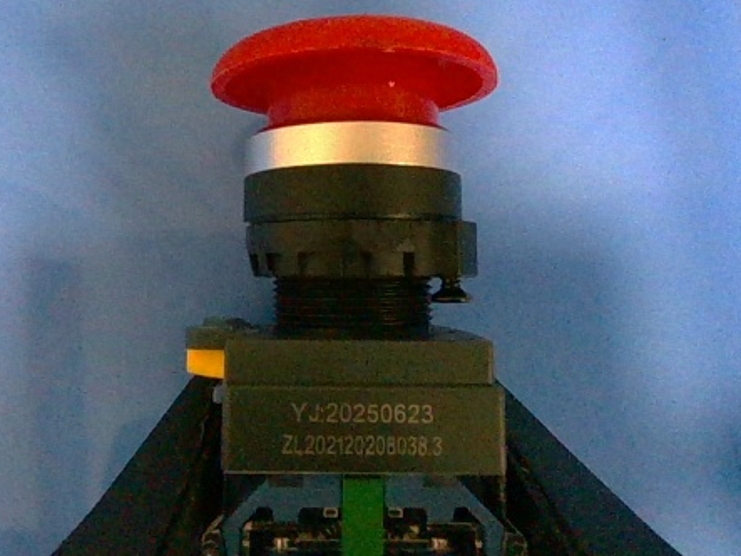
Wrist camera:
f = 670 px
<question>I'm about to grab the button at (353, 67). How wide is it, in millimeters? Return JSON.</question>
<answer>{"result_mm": 12}</answer>
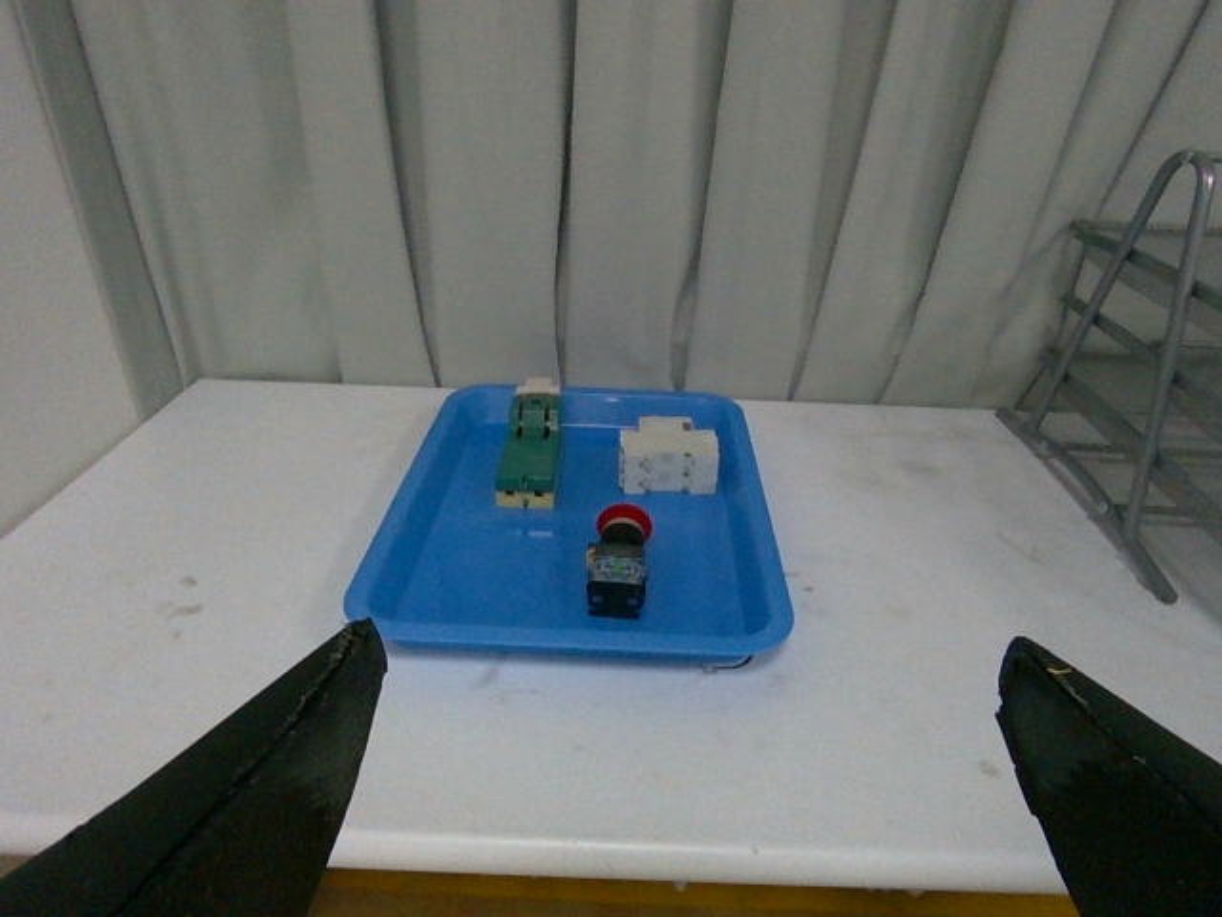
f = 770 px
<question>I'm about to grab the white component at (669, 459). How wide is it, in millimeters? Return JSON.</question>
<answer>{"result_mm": 77}</answer>
